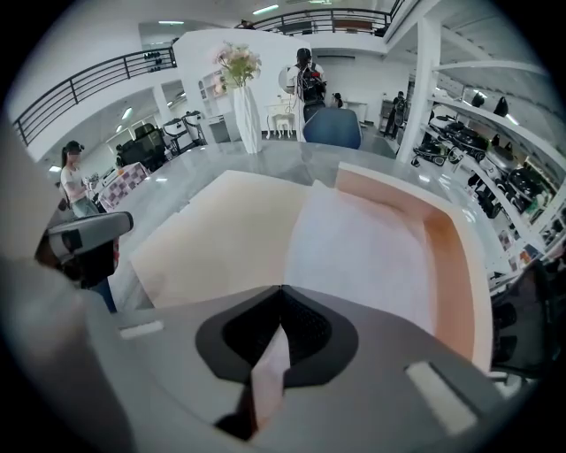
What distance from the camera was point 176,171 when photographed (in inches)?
17.41

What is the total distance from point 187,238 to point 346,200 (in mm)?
285

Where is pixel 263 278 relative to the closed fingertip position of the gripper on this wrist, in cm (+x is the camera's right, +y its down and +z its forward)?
(-1.7, 1.6, 4.7)

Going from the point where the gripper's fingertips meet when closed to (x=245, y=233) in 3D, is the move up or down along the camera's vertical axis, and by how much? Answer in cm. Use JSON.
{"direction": "up", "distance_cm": 3.5}

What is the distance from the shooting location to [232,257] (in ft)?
0.574

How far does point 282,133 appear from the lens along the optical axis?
2859 mm

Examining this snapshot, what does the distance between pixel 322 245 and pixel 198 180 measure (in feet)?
1.262

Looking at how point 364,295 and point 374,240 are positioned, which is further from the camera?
point 374,240

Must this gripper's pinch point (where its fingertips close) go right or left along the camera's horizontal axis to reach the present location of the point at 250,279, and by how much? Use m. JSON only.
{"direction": "left", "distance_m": 0.033}

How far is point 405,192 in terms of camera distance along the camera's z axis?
0.520 ft

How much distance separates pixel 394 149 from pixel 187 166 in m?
3.667

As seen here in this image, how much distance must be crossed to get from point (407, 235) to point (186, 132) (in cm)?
475.9

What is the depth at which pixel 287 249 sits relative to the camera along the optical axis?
176mm

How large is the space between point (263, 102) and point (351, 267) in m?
3.749

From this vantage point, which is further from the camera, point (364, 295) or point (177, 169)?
point (177, 169)

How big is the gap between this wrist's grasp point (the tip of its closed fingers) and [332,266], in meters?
0.080

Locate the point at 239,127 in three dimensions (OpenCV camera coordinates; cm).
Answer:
(-14.4, -30.3, 37.1)

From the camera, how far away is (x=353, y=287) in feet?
0.434

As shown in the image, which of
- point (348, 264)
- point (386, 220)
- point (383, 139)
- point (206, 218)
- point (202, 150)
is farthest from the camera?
point (383, 139)

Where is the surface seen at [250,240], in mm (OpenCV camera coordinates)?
(-48, 28, 192)

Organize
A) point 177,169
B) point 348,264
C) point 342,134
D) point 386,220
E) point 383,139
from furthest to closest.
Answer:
point 383,139 → point 342,134 → point 177,169 → point 386,220 → point 348,264

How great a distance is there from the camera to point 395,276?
12.9 centimetres

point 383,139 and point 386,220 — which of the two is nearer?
point 386,220

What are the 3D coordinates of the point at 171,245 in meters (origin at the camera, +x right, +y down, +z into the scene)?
(-0.201, 0.044, 0.197)

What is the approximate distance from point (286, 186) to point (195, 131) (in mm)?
4576

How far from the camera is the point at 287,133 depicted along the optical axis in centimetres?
276.9

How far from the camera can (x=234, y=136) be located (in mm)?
3104
